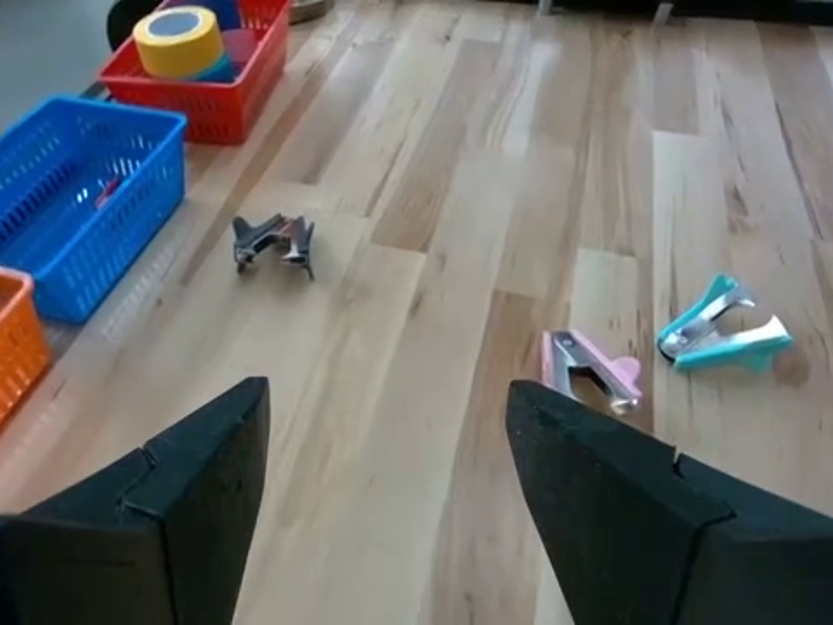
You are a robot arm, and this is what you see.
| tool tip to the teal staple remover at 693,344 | 24.8 centimetres |
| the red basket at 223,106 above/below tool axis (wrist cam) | up: 6.1 centimetres |
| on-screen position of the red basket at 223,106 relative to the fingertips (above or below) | above |
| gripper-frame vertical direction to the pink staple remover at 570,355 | down |
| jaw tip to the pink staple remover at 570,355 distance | 20.5 centimetres |
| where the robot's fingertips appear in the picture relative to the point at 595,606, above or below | above |
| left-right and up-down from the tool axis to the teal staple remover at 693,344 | right: 17.1 centimetres; down: 5.6 centimetres |
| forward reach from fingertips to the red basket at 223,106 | 34.0 centimetres |
